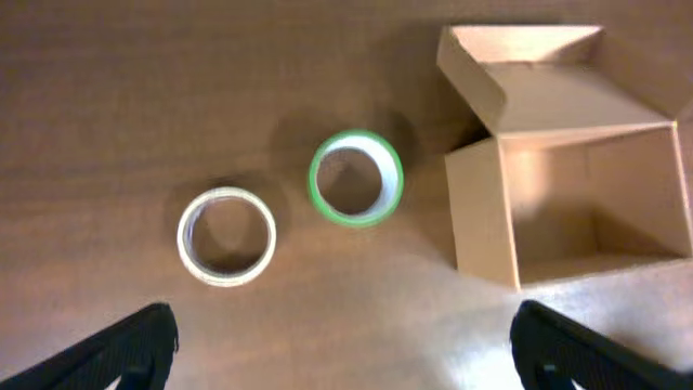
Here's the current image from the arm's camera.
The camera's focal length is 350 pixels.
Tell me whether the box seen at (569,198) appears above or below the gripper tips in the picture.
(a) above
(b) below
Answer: a
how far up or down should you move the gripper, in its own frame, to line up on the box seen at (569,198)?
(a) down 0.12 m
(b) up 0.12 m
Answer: a
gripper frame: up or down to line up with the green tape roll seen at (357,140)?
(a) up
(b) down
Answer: b
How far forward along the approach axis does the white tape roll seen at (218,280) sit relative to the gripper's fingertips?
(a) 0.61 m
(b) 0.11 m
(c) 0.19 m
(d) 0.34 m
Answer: c
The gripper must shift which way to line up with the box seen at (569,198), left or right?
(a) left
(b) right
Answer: b
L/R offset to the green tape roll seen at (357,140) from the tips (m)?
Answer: right 0.01 m
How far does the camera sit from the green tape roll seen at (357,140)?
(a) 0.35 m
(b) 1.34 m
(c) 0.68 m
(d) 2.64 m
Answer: a
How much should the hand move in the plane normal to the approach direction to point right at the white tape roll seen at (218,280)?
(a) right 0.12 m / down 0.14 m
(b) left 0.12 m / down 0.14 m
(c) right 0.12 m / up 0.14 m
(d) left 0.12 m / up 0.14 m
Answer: b
